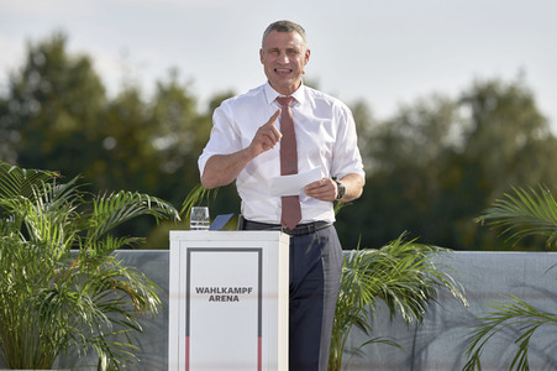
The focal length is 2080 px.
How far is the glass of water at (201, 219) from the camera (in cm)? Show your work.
Endpoints: (199, 206), (199, 230)
Physical size ≈ 8.5 cm
Size in the image = 230 − 206 = 24 px
Distance from the camera = focal length × physical size ÷ size in the image = 2080 × 8.5 ÷ 24 = 736.7 cm
